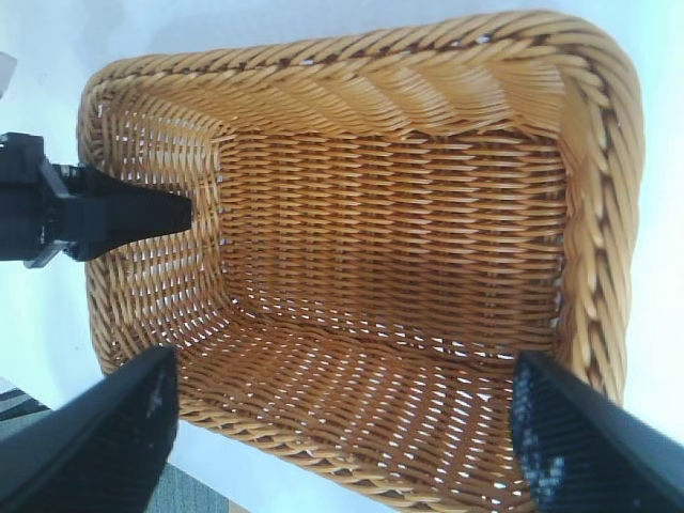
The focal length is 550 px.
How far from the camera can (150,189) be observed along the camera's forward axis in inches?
11.76

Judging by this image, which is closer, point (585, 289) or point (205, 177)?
point (585, 289)

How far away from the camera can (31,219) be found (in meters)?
0.241

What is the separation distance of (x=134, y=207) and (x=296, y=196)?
0.087 m

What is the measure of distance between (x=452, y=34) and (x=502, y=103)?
0.158ft

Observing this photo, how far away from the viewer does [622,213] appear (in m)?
0.155

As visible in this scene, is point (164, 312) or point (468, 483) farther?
point (164, 312)

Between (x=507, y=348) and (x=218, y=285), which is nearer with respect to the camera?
(x=507, y=348)

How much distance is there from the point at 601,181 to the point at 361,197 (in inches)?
5.94

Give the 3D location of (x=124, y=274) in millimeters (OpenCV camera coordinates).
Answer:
(-123, 17, 307)

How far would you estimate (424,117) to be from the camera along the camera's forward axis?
0.240m

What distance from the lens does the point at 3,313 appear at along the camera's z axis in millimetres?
528

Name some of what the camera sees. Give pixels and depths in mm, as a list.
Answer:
- basket (599,213): 156 mm

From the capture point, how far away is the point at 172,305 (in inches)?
13.05

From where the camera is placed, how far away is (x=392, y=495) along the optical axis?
0.219 meters

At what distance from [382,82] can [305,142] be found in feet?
0.368

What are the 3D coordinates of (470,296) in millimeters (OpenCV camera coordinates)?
(61, 26, 267)

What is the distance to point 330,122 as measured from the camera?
0.885 feet
